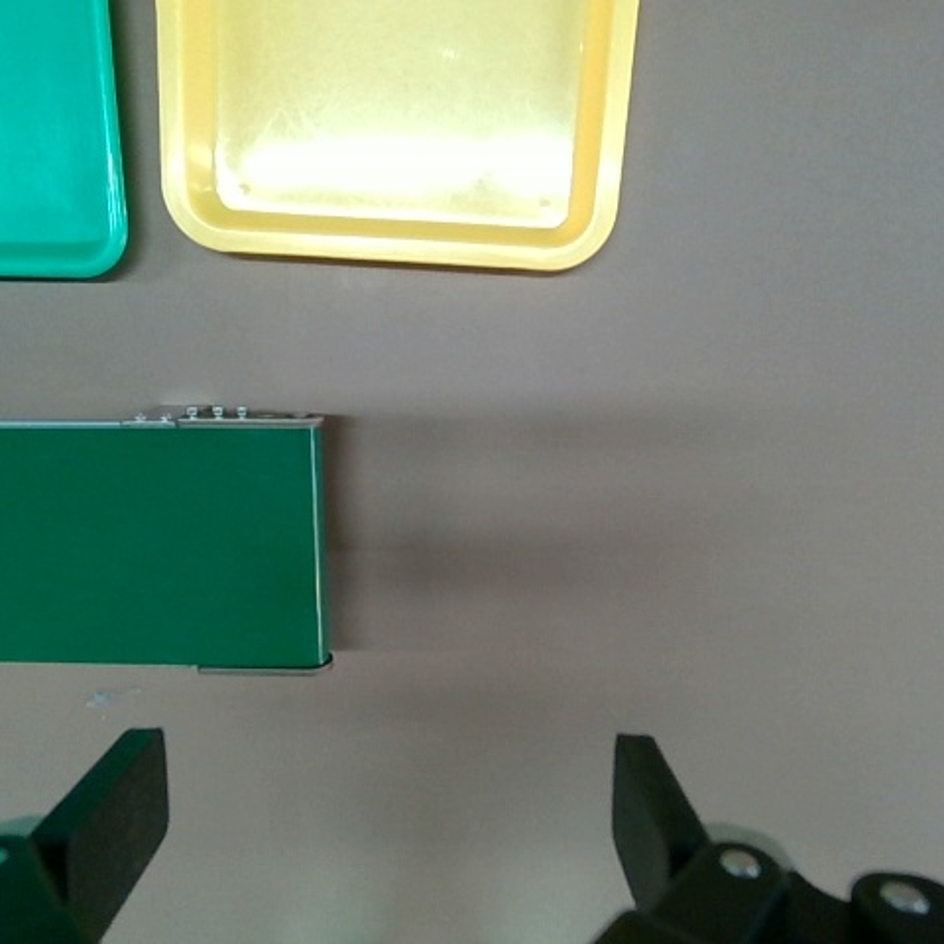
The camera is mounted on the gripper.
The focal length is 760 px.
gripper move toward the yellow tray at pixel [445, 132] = right 13mm, up 230mm, forward 321mm
